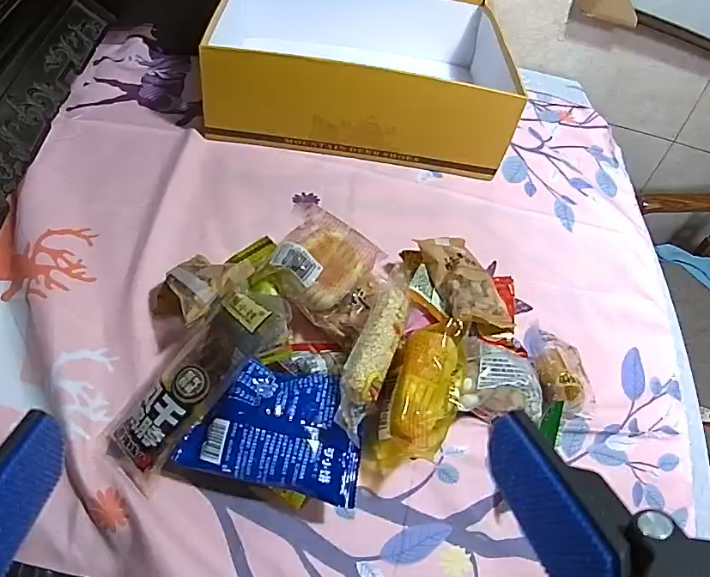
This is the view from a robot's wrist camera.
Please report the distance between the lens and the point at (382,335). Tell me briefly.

Roughly 14.4 inches from the viewpoint.

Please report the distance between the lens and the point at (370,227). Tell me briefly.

Roughly 20.1 inches from the viewpoint.

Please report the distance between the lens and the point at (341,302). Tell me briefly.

Roughly 15.4 inches from the viewpoint.

